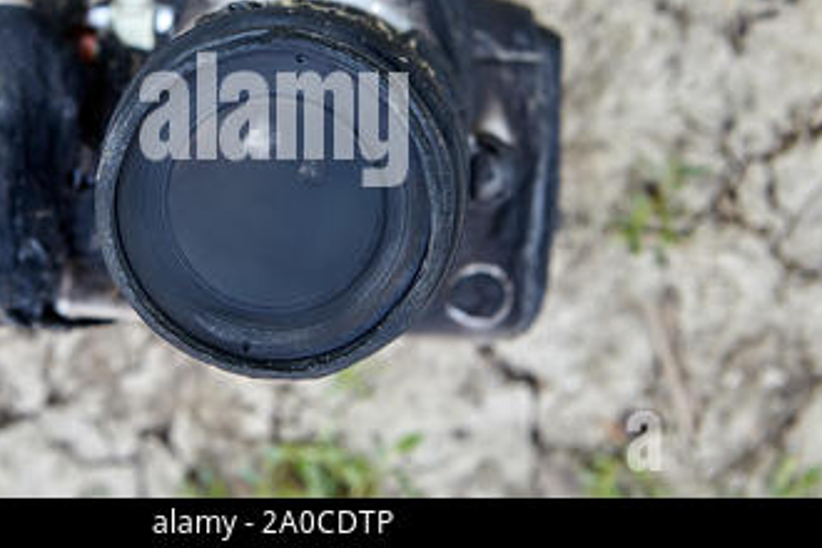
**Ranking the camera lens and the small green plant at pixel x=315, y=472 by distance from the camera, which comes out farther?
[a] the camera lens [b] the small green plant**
b

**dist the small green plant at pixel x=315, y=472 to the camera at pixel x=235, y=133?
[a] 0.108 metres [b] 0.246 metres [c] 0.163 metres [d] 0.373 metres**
c

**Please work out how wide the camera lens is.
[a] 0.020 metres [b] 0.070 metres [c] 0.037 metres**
b

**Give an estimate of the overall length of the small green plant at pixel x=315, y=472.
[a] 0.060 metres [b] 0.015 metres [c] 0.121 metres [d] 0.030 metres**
a

